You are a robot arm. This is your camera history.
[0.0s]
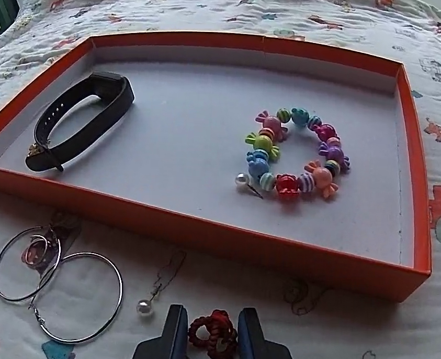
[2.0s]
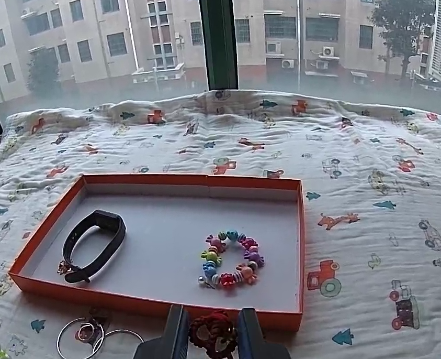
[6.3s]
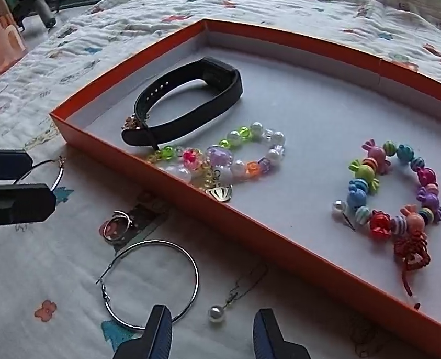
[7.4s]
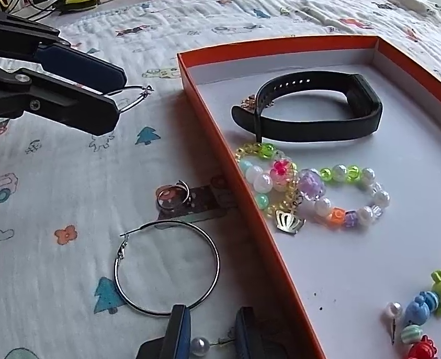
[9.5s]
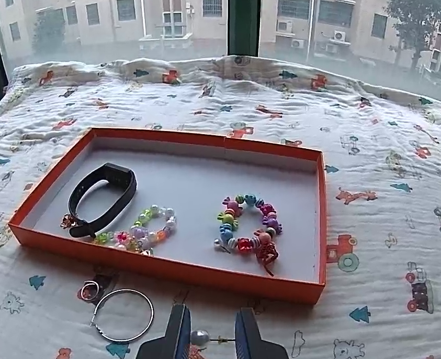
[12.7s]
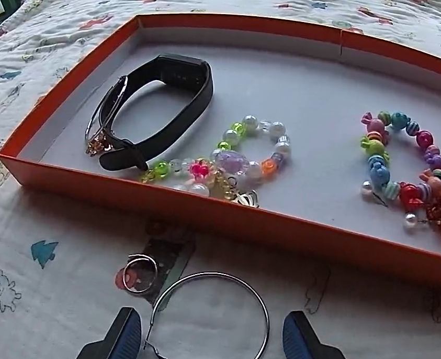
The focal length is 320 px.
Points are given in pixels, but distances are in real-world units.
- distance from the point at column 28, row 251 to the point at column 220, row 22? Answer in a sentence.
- The 3D distance between the point at column 28, row 251 and the point at column 220, row 22 comes to 231 millimetres.
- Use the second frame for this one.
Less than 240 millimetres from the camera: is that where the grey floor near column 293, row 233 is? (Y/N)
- N
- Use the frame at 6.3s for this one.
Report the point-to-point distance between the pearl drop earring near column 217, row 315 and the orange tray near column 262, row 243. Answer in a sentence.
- The distance separating the pearl drop earring near column 217, row 315 and the orange tray near column 262, row 243 is roughly 37 millimetres.
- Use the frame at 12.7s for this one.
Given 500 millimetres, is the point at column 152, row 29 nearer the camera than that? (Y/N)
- Y
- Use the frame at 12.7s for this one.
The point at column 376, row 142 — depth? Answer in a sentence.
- The camera depth at the point at column 376, row 142 is 168 millimetres.
